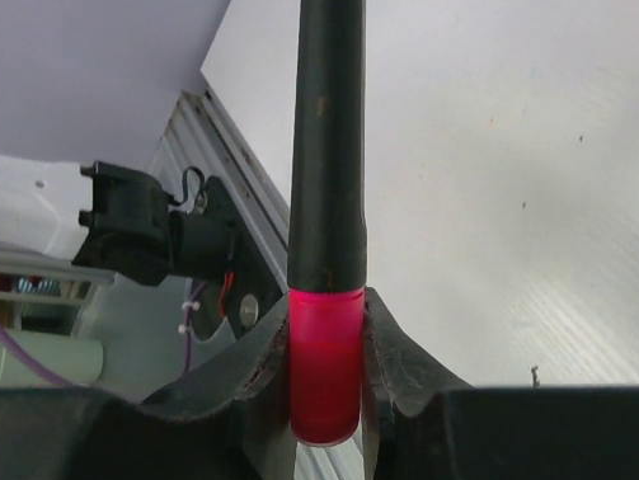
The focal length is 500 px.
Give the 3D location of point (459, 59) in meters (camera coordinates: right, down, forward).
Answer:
(0.092, -0.119, 0.324)

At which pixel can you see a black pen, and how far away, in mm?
(329, 117), 101 mm

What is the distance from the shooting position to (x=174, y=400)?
0.235ft

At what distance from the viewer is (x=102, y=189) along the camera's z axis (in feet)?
1.31

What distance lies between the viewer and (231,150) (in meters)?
0.55

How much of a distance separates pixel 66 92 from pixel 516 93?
56.2 centimetres

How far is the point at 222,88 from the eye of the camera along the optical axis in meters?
0.60

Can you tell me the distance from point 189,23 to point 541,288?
1.855 feet

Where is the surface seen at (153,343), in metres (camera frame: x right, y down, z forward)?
(-0.205, 0.128, 0.633)

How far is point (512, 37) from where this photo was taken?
11.54 inches

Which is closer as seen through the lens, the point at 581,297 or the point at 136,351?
the point at 581,297

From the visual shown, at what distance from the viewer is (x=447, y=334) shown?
29.6 cm

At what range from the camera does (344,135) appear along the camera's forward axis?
0.334ft

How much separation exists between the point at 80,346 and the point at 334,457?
1.697 feet

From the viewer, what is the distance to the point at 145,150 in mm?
728

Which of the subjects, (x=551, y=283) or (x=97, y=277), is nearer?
(x=551, y=283)

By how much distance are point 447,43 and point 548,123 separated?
0.10 m

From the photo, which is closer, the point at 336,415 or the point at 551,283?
the point at 336,415
